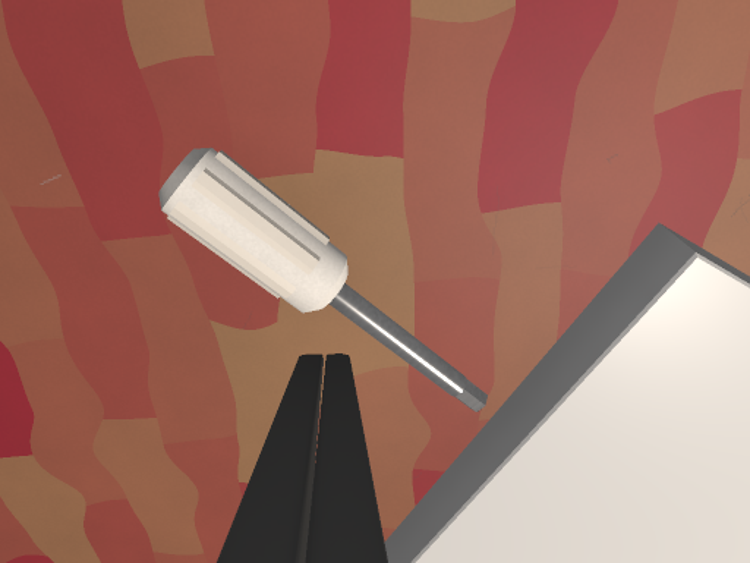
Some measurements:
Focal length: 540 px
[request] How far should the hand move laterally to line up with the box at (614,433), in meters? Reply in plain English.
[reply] To line the gripper up with the box at (614,433), it needs to move 0.085 m to the right.
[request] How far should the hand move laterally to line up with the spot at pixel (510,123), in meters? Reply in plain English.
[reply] To line the gripper up with the spot at pixel (510,123), it needs to move 0.049 m to the right.
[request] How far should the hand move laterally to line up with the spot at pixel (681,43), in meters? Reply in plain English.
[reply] To line the gripper up with the spot at pixel (681,43), it needs to move 0.087 m to the right.
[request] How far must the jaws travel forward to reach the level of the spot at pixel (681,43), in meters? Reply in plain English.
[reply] For the fingertips to be even with the spot at pixel (681,43), the arm must advance 0.020 m.
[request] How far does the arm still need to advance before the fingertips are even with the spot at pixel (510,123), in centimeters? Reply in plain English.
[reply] Counting only the direction the gripper points, the spot at pixel (510,123) is ahead of the jaw tips by 2.1 cm.
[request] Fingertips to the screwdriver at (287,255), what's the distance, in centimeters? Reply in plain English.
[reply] Straight-line range from the fingertips to the screwdriver at (287,255): 3.1 cm.
